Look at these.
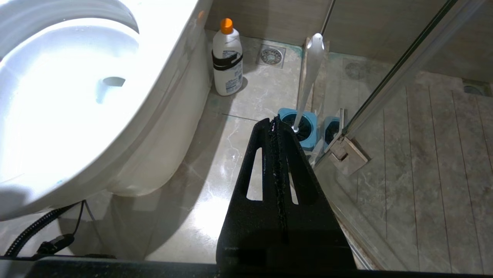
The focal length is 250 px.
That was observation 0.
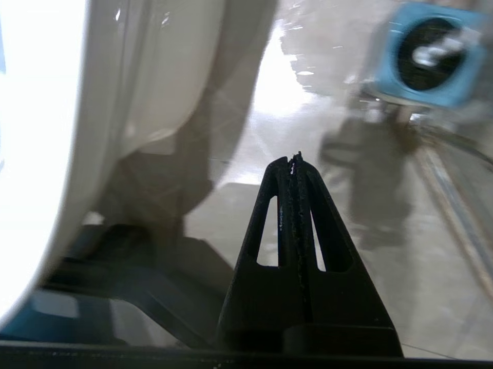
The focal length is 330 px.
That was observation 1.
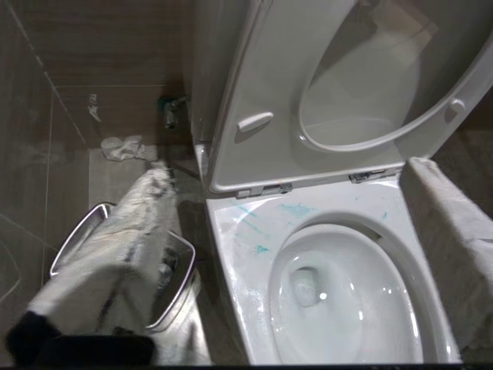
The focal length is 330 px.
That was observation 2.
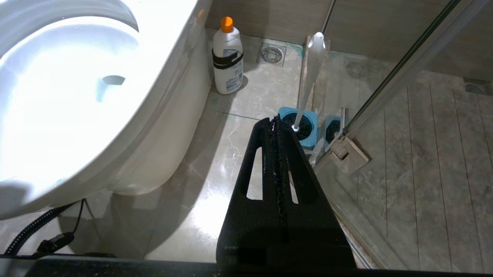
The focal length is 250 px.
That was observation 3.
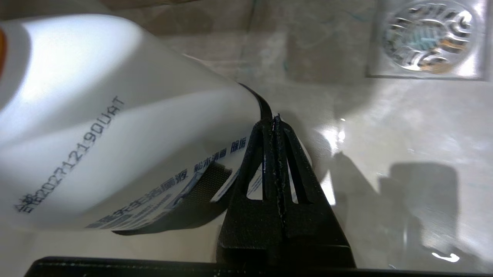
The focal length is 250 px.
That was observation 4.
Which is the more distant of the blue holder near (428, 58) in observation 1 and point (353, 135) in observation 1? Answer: Point (353, 135) in observation 1 is farther.
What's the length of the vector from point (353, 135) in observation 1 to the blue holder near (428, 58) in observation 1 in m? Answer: 0.202 m
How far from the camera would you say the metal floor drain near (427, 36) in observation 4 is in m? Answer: Depth: 0.204 m.
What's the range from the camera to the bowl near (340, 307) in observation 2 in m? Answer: Around 0.671 m.
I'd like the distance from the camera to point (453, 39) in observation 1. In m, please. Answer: Maybe 0.332 m.
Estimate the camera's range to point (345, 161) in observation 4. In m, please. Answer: Its depth is about 0.206 m.
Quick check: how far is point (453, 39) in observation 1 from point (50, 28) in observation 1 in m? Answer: Around 0.357 m.
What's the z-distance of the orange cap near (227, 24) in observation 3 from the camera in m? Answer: 0.604 m or so.
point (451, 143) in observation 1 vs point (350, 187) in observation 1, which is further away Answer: Point (350, 187) in observation 1 is deeper.
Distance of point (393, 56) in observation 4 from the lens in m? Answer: Maybe 0.209 m.
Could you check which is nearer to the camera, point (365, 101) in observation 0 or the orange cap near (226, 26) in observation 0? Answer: Point (365, 101) in observation 0 is closer to the camera.
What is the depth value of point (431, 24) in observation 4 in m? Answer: 0.204 m or so.
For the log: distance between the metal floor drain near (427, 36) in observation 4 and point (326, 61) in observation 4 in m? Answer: roughly 0.081 m
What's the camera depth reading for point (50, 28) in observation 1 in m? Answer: About 0.171 m from the camera.
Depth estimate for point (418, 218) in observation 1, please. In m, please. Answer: Roughly 0.555 m.
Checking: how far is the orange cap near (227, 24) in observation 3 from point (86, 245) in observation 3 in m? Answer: Just about 0.650 m.
